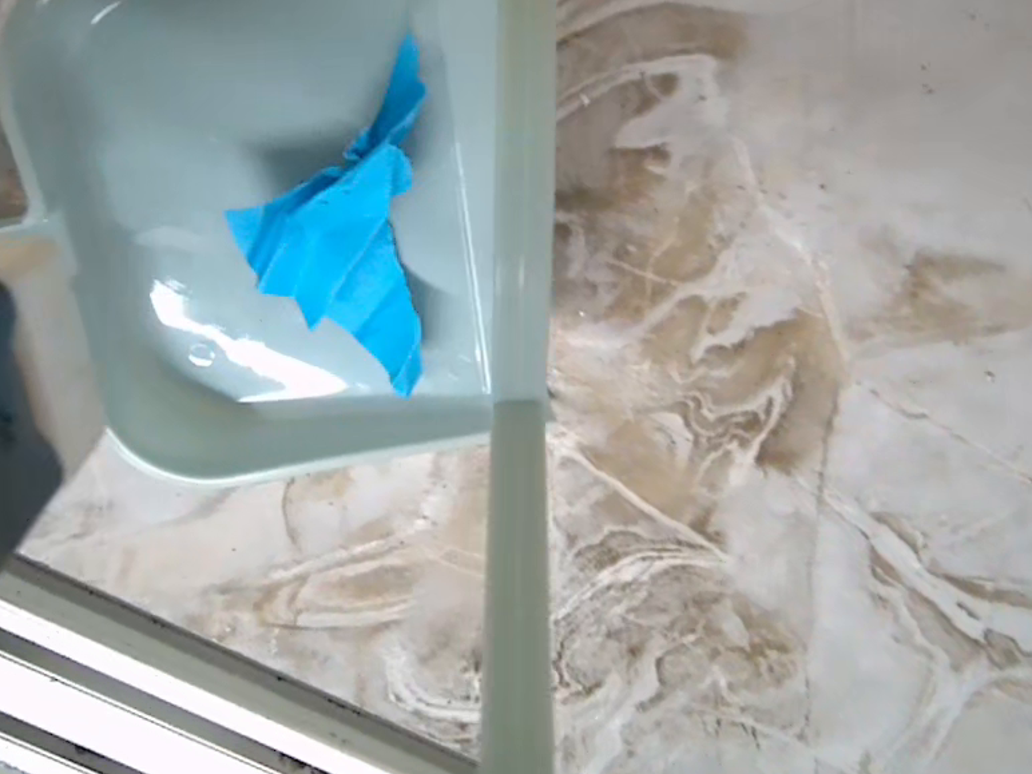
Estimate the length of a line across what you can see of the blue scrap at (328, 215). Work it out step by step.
Physical size ≈ 4.3 cm
Endpoints: (226, 214), (389, 216)
Size in the image = √((389 - 226)² + (216 - 214)²) = 163 px
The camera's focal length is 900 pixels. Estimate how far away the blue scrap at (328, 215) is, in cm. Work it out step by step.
Depth = focal length · physical size / size in the image = 900 · 4.3 / 163 = 23.7 cm
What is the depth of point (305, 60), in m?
0.217
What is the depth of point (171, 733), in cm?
29.2
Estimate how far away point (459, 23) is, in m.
0.214
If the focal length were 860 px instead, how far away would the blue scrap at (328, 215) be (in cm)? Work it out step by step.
Depth = focal length · physical size / size in the image = 860 · 4.3 / 163 = 22.7 cm
